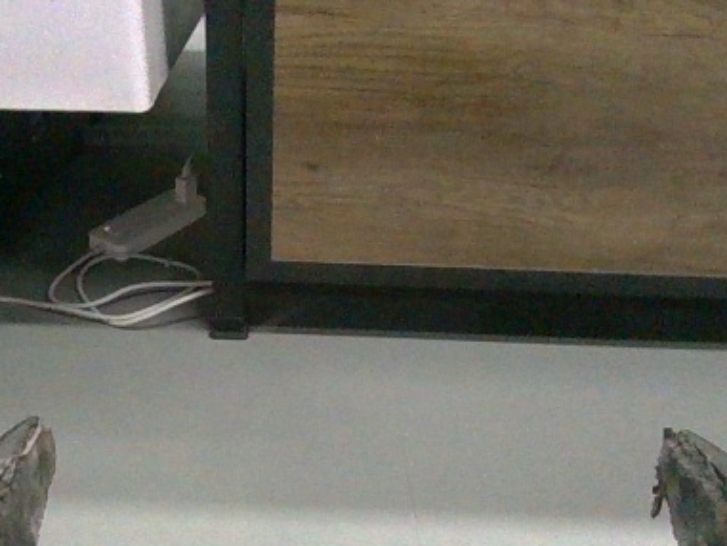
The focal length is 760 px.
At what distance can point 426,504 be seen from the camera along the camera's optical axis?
0.79 meters

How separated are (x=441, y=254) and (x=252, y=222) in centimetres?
23.1

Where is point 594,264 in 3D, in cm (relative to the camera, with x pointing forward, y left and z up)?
(95.5, -27.8, 1.0)

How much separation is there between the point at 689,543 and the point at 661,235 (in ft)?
2.94

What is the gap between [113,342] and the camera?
3.193 feet

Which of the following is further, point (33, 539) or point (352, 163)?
point (352, 163)

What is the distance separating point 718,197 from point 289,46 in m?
0.52

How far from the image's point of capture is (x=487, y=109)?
84.6 cm

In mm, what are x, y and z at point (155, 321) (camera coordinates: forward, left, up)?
(1016, 284, -66)

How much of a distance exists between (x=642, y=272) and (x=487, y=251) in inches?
7.68

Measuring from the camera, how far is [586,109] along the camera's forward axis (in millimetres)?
853

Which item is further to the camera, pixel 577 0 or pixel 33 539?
pixel 577 0

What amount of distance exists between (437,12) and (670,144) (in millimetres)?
305

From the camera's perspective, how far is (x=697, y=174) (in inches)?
35.37

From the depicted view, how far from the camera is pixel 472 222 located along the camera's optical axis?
909mm

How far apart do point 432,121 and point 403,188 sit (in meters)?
0.08

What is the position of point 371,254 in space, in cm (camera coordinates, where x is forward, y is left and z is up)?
(93.3, -0.8, 2.2)

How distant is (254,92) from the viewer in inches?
32.24

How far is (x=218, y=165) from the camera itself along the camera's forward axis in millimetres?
857

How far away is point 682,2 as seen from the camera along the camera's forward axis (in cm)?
79.9
